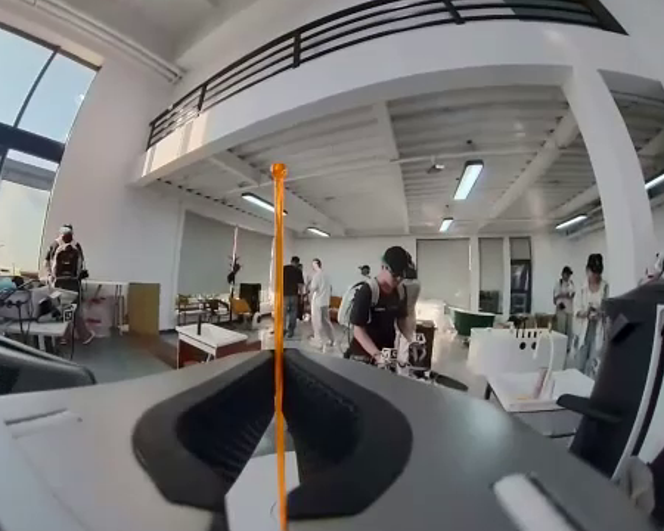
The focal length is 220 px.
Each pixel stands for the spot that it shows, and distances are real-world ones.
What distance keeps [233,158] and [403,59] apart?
86.87 inches

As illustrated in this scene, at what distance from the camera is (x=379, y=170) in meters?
2.981

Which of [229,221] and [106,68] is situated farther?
[229,221]

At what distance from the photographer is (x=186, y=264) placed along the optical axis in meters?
3.922

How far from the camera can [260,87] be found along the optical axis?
5.186 feet

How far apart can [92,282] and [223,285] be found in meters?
2.991

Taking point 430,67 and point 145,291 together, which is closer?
point 430,67

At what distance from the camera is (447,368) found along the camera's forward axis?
352.9 centimetres

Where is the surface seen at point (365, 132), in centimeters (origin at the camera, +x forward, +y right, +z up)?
(213.6, 39.5, 137.6)

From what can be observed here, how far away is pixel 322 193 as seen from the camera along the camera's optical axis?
12.946 ft

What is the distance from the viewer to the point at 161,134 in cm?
257.9

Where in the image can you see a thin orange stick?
(279,310)

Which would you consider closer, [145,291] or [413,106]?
[413,106]

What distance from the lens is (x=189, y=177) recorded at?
10.179 feet

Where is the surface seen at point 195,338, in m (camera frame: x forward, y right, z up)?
(1.712, -1.176, -0.682)

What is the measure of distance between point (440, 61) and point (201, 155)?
234.0cm

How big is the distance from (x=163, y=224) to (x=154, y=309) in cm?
157.6

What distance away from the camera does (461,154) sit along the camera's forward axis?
2135 millimetres
